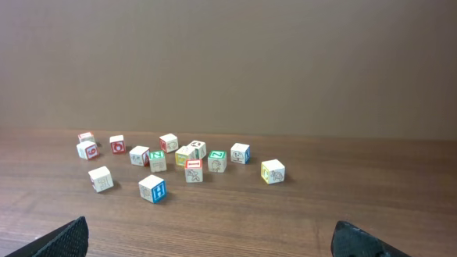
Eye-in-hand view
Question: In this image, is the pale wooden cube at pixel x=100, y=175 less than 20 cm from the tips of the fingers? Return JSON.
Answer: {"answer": false}

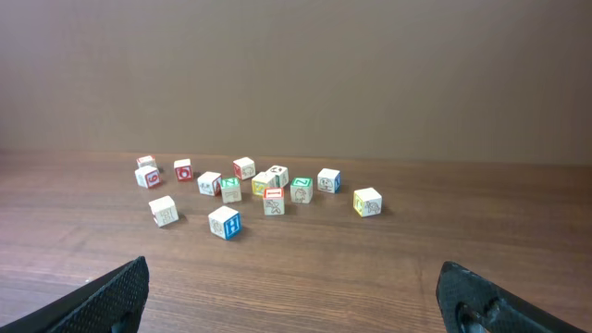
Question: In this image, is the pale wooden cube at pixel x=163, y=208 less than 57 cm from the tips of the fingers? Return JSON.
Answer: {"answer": true}

